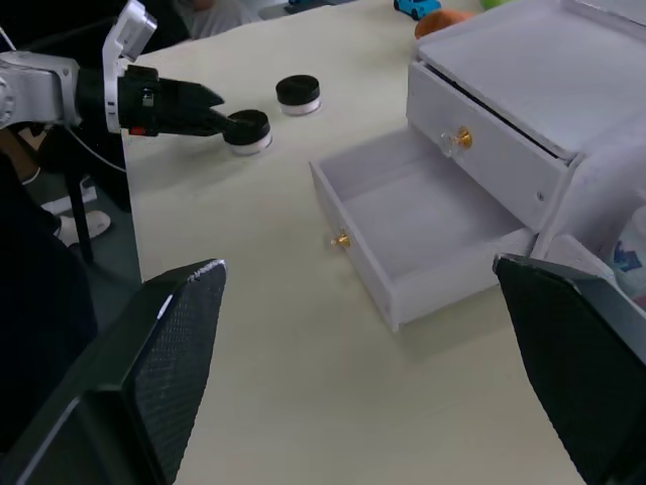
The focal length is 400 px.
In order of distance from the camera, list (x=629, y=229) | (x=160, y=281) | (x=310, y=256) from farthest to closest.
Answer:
(x=310, y=256) → (x=629, y=229) → (x=160, y=281)

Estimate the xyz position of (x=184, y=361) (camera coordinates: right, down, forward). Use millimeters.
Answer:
(-26, 23, 73)

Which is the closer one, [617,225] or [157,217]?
[617,225]

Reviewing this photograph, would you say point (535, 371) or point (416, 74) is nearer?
point (535, 371)

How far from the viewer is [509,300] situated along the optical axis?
3.81 inches

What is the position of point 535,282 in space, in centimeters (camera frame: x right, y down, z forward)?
(4.6, 0.9, 8.4)

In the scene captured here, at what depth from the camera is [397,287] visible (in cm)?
24.5

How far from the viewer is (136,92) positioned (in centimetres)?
37.4

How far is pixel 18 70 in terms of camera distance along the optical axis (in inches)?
13.63

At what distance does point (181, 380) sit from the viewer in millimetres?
72

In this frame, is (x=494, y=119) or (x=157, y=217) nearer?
(x=494, y=119)

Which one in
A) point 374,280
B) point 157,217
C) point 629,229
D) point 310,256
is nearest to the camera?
point 629,229

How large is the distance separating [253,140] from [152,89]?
0.11 m

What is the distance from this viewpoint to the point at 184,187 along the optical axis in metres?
0.40

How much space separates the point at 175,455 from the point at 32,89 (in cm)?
41.1

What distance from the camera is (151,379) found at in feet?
0.20

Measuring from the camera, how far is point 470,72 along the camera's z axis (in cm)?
26.3

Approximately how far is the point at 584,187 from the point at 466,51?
0.13m

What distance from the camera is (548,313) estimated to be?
7.9 cm

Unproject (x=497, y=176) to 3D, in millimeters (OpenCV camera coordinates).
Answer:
(110, -39, 249)

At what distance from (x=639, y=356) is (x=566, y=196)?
0.18 m

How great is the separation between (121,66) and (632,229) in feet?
1.40

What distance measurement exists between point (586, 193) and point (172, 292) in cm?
23.0
